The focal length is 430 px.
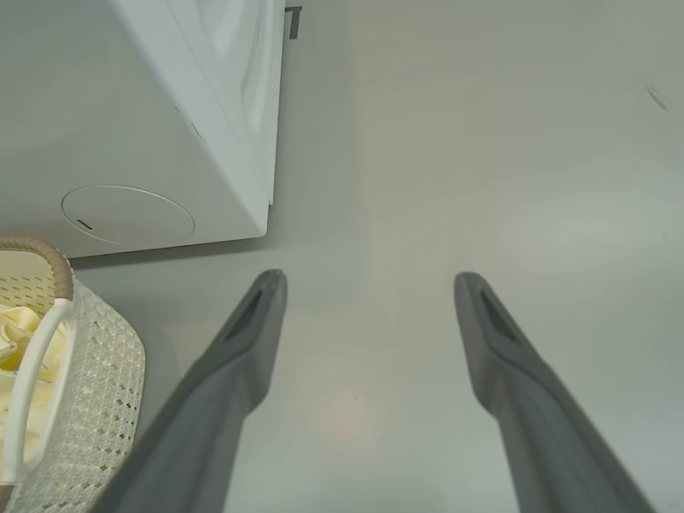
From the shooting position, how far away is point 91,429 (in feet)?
0.986

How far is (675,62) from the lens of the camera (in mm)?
500

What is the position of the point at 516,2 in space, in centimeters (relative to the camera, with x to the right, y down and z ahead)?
(24.5, -35.9, 58.6)

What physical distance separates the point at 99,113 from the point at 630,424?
439 mm

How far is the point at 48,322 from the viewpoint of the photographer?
0.259m

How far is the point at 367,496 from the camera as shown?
332 mm

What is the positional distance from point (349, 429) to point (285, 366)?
0.251ft

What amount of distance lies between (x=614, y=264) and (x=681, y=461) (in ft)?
0.543

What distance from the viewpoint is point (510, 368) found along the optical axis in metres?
0.079

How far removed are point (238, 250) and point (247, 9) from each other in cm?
23.8

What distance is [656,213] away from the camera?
0.411 metres

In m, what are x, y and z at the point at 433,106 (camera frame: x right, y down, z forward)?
(0.111, -0.181, 0.513)

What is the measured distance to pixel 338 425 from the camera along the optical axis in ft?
1.177

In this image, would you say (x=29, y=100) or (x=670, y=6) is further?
(x=670, y=6)

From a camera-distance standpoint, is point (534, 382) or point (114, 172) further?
point (114, 172)

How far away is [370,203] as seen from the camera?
0.458 meters

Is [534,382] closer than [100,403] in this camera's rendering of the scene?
Yes
